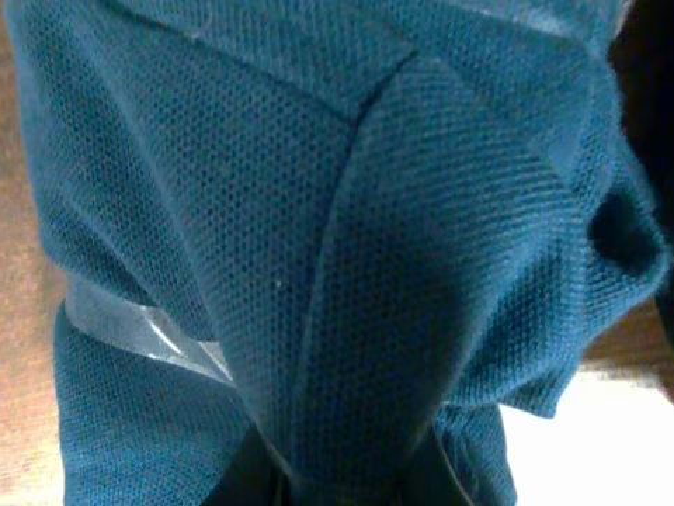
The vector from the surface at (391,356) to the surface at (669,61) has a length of 11.7 centimeters.
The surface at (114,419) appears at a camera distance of 10.9 centimeters.
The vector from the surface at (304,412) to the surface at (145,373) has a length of 6.1 centimeters.
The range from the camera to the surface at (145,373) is 11.0 centimeters.
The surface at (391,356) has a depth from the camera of 6.7 centimeters.
